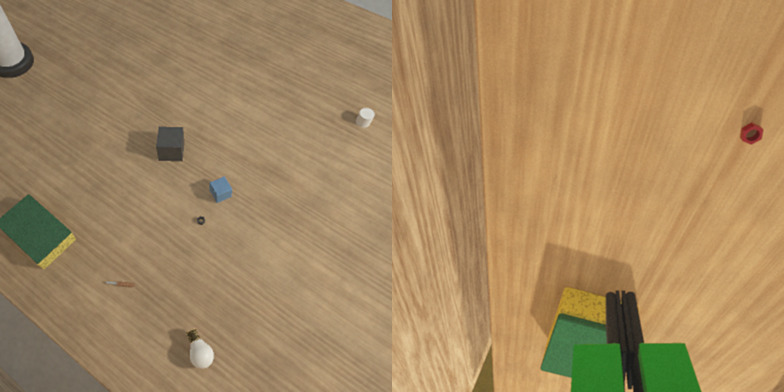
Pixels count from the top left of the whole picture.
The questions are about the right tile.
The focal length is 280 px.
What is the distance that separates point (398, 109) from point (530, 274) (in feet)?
1.11

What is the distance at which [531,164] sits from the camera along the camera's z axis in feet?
0.61

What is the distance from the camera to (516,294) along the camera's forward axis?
27.8 centimetres

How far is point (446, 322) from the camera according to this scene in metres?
0.78

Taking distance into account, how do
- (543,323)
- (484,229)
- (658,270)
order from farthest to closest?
(484,229)
(543,323)
(658,270)

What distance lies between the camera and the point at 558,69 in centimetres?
14.8

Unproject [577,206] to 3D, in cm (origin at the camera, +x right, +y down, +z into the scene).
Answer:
(-0.8, 0.7, 20.1)

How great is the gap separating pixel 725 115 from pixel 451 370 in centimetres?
109.1

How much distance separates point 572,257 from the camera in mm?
234

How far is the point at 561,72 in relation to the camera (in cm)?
14.9

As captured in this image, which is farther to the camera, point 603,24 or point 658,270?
point 658,270

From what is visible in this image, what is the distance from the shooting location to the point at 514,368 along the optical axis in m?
0.39

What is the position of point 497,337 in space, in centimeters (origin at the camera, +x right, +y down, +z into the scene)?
(-10.7, 16.7, 33.6)

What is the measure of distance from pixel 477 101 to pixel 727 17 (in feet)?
2.07

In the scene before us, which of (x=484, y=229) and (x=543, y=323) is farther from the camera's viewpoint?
(x=484, y=229)

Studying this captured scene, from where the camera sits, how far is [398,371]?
59.0 centimetres

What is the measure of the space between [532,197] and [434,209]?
464 mm
